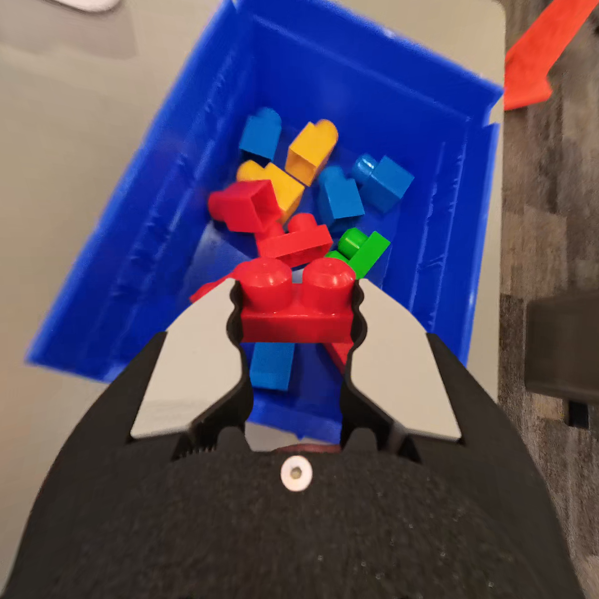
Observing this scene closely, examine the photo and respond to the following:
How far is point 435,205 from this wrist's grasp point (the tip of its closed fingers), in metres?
0.17

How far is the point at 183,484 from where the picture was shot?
0.05 metres

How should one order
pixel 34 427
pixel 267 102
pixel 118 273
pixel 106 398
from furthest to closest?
pixel 267 102 → pixel 34 427 → pixel 118 273 → pixel 106 398

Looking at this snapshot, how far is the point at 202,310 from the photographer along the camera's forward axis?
100 mm

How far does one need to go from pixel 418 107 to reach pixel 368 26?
0.07m

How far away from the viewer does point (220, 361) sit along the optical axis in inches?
3.07

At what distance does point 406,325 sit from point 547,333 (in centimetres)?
140.5

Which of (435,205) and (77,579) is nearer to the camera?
(77,579)

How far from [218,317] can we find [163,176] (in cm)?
11.6

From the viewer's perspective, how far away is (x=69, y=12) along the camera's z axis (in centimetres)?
25.1

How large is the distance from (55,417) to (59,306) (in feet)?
0.45

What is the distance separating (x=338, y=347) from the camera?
0.21 metres

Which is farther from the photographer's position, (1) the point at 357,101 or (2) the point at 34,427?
(1) the point at 357,101

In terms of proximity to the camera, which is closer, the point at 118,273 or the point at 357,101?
the point at 118,273

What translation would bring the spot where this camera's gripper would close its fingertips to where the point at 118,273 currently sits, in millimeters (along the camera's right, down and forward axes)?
(-104, -6, 1)

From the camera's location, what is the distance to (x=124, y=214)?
13.7 cm

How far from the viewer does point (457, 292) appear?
17.0 cm

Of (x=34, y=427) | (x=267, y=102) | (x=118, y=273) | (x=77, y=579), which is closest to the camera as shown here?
(x=77, y=579)

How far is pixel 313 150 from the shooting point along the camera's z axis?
23.6 cm

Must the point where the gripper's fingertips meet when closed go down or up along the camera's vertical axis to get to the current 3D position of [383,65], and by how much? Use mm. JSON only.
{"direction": "up", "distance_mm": 180}

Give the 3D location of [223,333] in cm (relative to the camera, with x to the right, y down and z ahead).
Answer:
(-2.7, 1.2, 8.9)

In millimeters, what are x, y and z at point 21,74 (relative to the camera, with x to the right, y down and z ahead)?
(-256, -207, 231)

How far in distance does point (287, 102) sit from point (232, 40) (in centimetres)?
7.6

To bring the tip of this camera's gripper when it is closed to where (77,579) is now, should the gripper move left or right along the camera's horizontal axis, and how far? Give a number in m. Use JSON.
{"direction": "left", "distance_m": 0.032}

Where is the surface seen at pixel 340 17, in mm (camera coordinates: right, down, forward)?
(30, -207, 184)

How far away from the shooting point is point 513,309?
3.755 ft

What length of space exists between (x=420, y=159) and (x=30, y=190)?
36.6cm
